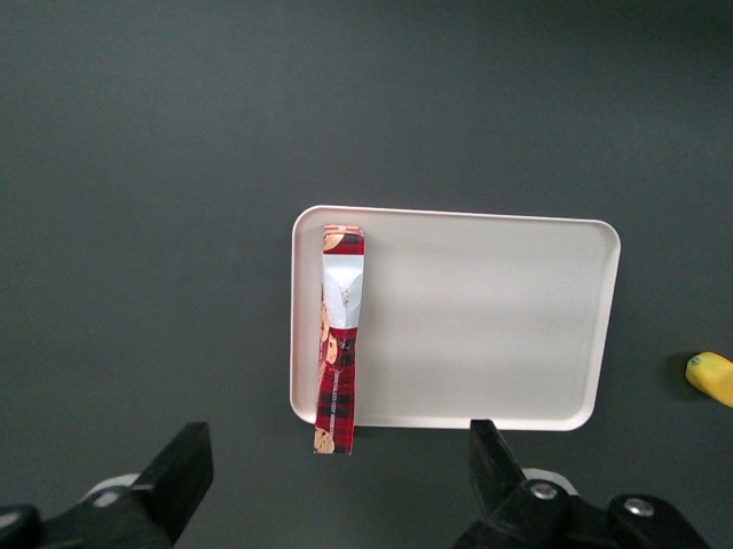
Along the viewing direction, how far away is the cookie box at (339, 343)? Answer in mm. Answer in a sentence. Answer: The distance from the camera to the cookie box at (339, 343) is 427 millimeters.
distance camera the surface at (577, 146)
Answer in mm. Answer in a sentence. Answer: The scene depth at the surface at (577, 146) is 484 millimeters.
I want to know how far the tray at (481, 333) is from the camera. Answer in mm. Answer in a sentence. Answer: The camera sees the tray at (481, 333) at a depth of 512 millimeters.
